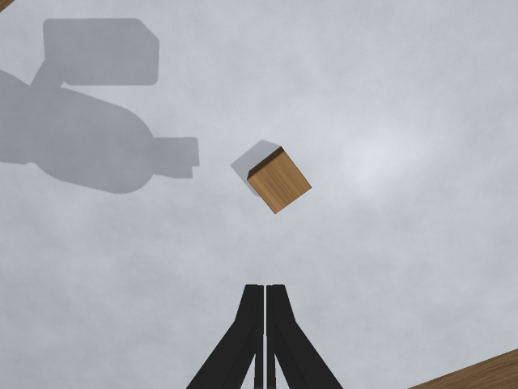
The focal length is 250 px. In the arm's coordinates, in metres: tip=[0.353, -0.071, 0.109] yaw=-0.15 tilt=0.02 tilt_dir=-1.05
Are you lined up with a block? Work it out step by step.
Block: at (278, 180)
Where the gripper would land: (263, 192)
Offset right in the image ≈ 0.010 m
Offset up in the image ≈ 0.020 m
Image right, in the arm's axes = (cos(yaw), sin(yaw)) = (cos(-0.15), sin(-0.15)) = (0.989, -0.149)
Image up, in the arm's axes = (-sin(yaw), cos(yaw)) = (0.149, 0.989)
Move = offset right × image right + offset up × image up = 0.010 × (0.989, -0.149) + 0.020 × (0.149, 0.989) = (0.013, 0.018) m
New position = tip + move = (0.353, -0.071) + (0.013, 0.018) = (0.366, -0.053) m
Distance to move = √(0.013² + 0.018²) = 0.022 m
Lined up (within 0.02 m)? 0.022 ≥ 0.02, so no
